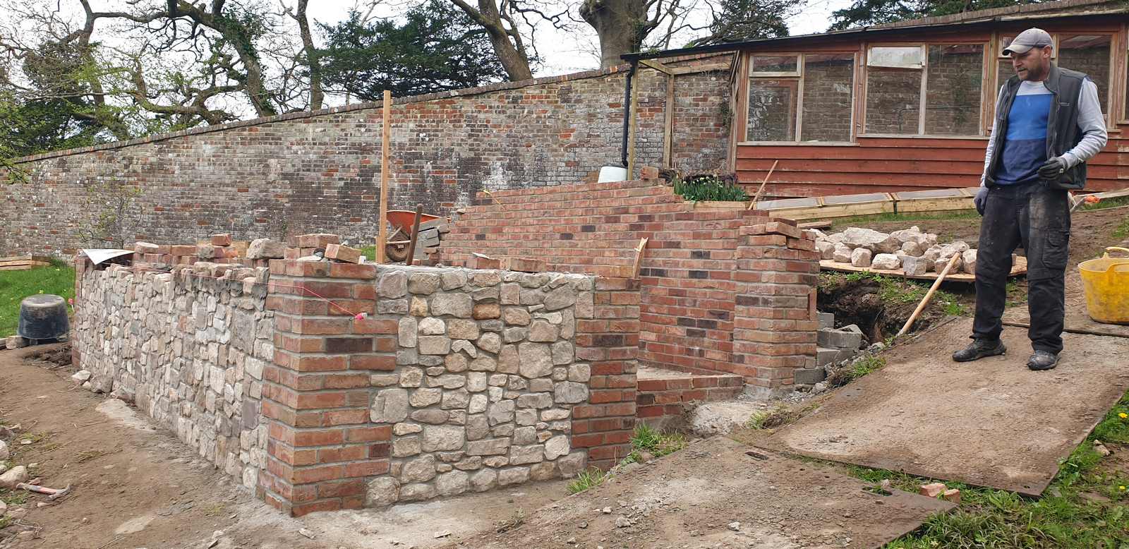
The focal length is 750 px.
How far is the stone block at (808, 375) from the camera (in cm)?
553.9
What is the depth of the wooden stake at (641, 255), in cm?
615.2
